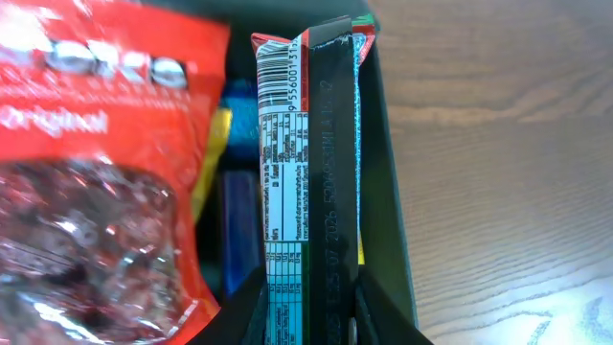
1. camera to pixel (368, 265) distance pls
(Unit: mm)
170
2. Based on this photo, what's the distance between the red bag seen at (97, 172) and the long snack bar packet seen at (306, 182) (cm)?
8.3
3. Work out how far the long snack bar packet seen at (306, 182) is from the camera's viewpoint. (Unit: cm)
8.1
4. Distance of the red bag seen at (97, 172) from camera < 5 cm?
No.
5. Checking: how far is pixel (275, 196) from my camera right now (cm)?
8.1
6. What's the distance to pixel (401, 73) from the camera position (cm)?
26.8
